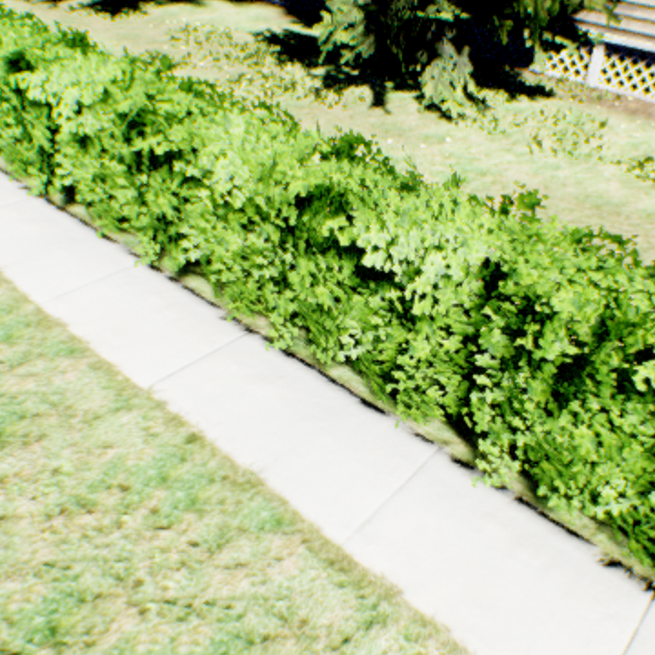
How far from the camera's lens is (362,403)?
492cm

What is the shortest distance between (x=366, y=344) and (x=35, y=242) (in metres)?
4.36

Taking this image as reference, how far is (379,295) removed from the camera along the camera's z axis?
4.38 m

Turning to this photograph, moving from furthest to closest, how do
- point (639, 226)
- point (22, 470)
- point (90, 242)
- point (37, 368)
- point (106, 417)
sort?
1. point (639, 226)
2. point (90, 242)
3. point (37, 368)
4. point (106, 417)
5. point (22, 470)

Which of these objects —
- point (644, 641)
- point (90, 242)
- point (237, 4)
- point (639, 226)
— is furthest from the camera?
point (237, 4)

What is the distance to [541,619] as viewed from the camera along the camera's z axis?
336 centimetres

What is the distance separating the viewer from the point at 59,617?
137 inches

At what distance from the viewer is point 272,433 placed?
465 cm

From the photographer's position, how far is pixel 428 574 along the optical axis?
3633 millimetres

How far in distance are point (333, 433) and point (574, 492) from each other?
188cm

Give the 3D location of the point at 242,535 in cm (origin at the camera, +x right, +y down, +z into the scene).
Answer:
(-55, 141, 390)

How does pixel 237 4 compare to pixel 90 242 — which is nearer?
pixel 90 242

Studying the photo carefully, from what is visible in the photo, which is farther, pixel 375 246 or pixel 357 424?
pixel 357 424

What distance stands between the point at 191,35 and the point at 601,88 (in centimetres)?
993

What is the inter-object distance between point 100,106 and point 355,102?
21.2 ft

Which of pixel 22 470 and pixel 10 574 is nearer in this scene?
pixel 10 574

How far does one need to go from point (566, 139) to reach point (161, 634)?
34.0ft

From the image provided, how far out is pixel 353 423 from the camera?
4735 mm

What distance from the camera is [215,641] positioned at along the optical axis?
3337mm

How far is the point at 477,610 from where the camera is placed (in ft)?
11.2

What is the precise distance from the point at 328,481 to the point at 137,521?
132 cm

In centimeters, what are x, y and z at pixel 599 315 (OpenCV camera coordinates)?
(160, -6, 325)

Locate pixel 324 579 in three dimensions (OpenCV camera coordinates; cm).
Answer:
(0, 162, 362)
